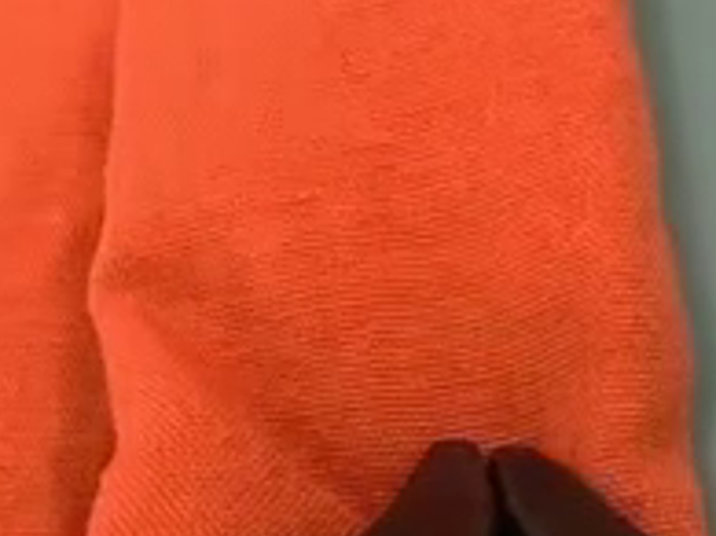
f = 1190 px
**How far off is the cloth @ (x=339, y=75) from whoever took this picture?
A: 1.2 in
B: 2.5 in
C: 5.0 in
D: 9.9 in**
C

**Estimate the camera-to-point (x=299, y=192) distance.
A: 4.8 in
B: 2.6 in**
A

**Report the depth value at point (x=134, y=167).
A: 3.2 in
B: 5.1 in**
B

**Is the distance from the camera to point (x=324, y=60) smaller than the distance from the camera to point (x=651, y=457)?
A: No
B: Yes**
A

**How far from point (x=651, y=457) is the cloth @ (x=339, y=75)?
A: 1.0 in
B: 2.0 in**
B

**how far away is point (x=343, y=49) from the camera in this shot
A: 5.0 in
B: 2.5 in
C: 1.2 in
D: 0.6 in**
A

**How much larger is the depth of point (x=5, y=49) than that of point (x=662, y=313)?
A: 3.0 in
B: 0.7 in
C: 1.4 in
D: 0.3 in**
C

